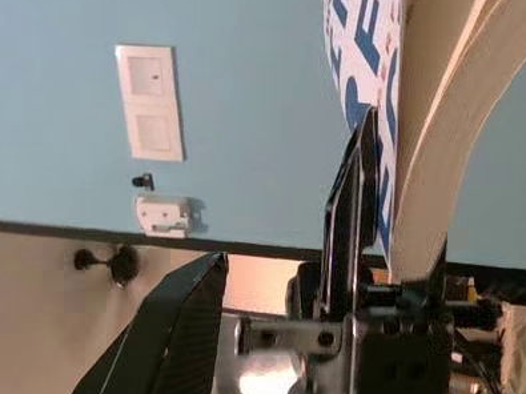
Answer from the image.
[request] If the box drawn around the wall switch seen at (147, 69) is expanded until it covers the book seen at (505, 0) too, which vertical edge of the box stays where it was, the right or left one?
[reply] left
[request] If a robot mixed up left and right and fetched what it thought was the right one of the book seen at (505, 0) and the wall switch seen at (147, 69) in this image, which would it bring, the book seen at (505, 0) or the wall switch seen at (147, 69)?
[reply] the wall switch
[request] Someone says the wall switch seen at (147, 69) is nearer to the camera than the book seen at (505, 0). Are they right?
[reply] no
